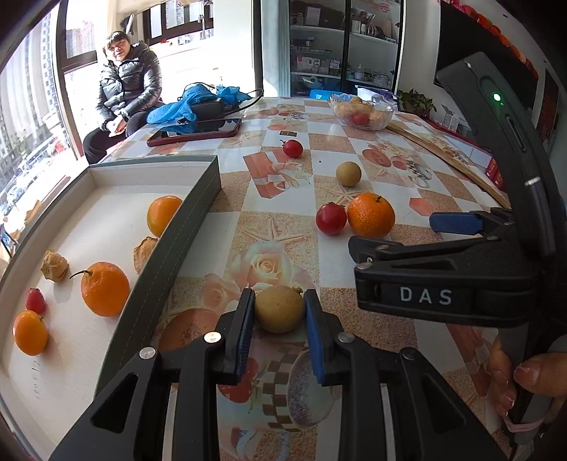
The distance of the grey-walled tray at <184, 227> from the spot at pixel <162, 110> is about 39.5 centimeters.
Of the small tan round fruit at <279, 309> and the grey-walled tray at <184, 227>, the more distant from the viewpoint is the grey-walled tray.
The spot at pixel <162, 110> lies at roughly 35.8 centimeters from the camera.
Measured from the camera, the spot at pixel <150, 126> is 36.7 centimeters away.
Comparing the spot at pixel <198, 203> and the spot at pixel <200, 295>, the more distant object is the spot at pixel <198, 203>.
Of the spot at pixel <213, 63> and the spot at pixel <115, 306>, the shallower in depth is the spot at pixel <115, 306>.
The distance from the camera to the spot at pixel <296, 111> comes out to 39.9 centimeters.
